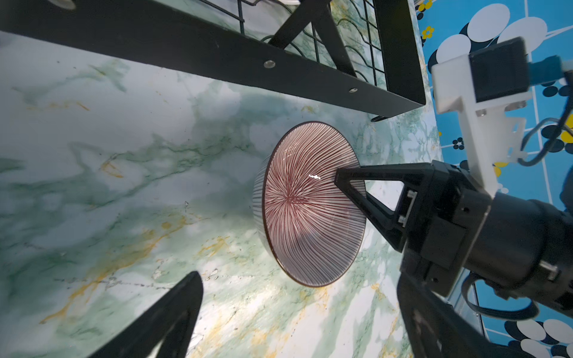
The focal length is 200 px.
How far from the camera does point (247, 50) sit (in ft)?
0.411

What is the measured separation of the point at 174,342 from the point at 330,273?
119 millimetres

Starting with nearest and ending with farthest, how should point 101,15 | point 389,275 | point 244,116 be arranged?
point 101,15 → point 244,116 → point 389,275

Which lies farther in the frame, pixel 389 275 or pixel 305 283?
pixel 389 275

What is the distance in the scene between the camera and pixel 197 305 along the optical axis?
9.4 centimetres

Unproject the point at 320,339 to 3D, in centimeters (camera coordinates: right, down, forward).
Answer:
(2.6, 16.7, 21.1)

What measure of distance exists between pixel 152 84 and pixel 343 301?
27.6cm

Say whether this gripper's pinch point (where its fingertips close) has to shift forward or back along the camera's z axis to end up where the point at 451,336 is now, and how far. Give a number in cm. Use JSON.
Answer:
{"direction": "back", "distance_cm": 3.2}

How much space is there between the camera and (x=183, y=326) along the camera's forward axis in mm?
84

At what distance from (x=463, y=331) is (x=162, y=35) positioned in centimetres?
17.4

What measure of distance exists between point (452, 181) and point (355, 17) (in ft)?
1.018

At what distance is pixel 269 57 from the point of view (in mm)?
135

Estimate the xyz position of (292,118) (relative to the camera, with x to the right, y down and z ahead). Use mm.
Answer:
(-4, -53, 225)

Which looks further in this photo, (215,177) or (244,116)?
(244,116)

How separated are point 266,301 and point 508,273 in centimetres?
17.3

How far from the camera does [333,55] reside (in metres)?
0.153

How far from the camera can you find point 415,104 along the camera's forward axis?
0.269 metres

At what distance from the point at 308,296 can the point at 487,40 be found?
27.48 inches

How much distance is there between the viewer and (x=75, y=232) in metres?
0.112

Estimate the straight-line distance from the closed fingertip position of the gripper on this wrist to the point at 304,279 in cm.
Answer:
6.1

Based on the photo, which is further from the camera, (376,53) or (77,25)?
(376,53)

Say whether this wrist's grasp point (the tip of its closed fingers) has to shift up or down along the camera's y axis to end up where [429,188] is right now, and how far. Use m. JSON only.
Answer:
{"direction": "up", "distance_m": 0.038}

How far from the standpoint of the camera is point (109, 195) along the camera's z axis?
122mm

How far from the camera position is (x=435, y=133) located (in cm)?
53.8

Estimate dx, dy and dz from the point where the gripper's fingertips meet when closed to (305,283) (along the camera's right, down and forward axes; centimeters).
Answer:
(0.7, 2.8, 5.2)

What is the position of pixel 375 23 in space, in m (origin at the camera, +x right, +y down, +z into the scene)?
(0.138, -0.236, 0.348)

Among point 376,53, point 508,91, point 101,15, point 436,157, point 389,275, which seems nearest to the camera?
point 101,15
